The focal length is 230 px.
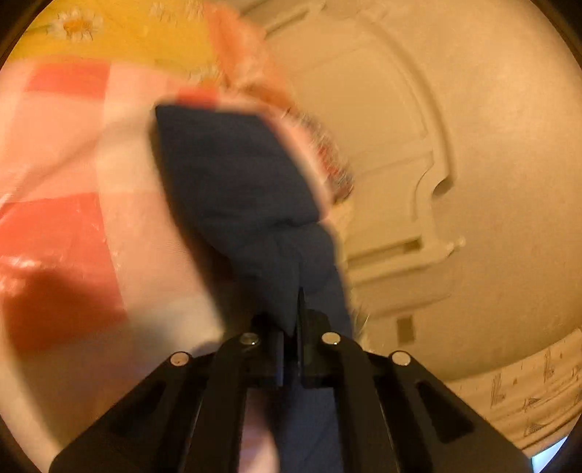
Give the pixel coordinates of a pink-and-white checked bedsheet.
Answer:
(64,152)

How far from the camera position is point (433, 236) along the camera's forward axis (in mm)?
816

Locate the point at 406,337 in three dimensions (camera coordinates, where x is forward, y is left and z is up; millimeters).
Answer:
(977, -602, -525)

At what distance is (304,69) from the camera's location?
91.7 centimetres

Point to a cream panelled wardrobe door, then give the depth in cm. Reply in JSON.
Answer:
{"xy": [400, 145], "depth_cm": 81.9}

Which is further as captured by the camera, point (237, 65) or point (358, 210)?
point (358, 210)

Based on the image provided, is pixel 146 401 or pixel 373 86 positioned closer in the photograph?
pixel 146 401

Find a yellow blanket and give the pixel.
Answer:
(138,31)

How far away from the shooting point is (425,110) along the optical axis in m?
0.73

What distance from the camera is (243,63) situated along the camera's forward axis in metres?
0.60

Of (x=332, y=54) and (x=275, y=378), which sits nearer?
(x=275, y=378)

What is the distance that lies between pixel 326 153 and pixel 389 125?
396 millimetres

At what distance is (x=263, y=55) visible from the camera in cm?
80.2

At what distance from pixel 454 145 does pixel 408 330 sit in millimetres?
906

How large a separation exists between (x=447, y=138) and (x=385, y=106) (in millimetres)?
304

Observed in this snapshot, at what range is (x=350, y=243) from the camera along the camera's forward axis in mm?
984

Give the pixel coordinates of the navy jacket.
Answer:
[233,181]

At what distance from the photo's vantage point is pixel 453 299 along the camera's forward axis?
84.8cm

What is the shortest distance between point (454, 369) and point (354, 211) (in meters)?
1.08

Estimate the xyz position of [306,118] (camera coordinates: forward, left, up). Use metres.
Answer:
(0.707, -0.055, 0.409)

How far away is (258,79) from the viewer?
2.112 ft
